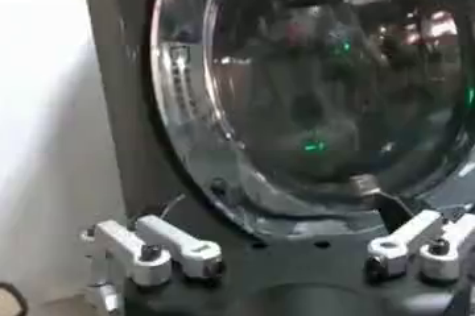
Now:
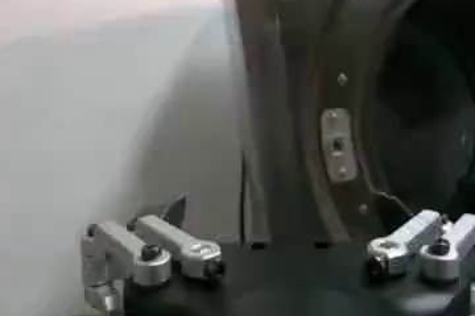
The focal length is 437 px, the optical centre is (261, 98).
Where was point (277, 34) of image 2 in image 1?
out of view
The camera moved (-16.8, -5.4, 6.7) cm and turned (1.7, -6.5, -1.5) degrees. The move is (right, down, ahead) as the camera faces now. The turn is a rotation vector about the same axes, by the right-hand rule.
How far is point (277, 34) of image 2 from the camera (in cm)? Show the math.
In image 1: out of view, so can't triangulate
Depth ≈ 62.0 cm
